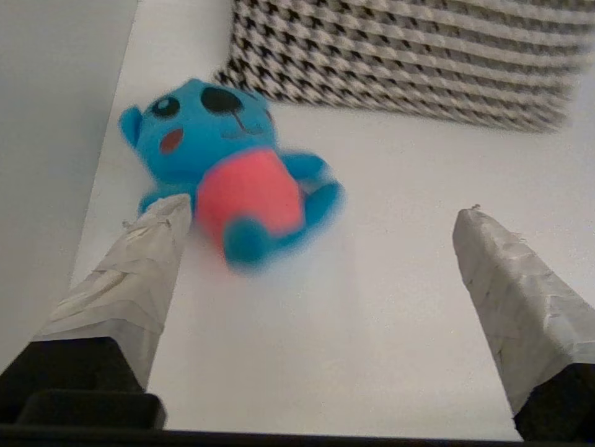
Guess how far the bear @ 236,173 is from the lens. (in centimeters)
I'd estimate 29.7cm.

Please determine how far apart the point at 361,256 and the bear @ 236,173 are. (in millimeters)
Somewhere around 142mm.

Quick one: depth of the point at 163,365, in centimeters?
It's 27.9cm away.

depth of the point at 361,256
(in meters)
The depth is 0.370m.

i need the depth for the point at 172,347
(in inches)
11.3in or so.

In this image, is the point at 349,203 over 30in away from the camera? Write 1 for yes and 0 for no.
0

